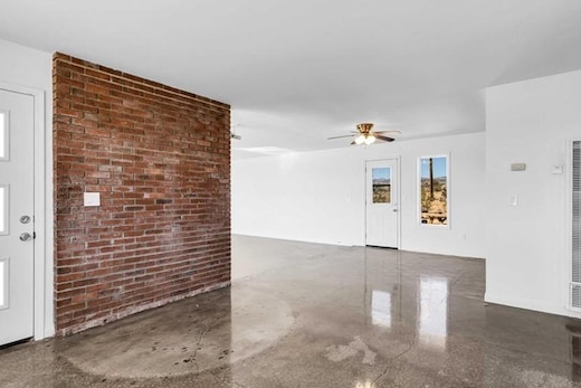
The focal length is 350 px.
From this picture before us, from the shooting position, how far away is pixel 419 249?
294 inches

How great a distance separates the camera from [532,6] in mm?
2416

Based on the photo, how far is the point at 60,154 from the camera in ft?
10.5

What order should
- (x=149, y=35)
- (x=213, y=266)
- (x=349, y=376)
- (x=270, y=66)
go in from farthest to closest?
(x=213, y=266) > (x=270, y=66) > (x=149, y=35) > (x=349, y=376)

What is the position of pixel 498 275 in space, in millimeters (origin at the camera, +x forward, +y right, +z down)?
(3950, 2411, 946)

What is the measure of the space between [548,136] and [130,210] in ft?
14.8

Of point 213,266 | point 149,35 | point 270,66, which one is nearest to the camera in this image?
point 149,35

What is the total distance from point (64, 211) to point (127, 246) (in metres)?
0.70

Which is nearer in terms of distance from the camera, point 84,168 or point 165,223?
point 84,168

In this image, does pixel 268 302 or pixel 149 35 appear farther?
pixel 268 302

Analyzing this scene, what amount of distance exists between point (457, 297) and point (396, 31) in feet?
10.4

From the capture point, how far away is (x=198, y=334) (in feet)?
10.3

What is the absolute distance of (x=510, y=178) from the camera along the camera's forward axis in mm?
3909

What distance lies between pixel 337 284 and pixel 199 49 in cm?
341

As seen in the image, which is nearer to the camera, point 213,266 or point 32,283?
point 32,283

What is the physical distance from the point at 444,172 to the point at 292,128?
3.36m

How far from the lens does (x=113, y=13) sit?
8.35 ft

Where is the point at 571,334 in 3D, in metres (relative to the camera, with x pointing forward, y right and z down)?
(3.05, 2.53, 1.27)

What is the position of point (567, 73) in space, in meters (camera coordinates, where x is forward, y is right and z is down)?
(3.59, 2.85, -1.24)

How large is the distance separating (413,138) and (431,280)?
3316 millimetres

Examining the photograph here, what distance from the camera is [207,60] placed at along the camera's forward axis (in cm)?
338

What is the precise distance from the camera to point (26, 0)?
240 cm

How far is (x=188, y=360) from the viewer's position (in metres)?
2.63
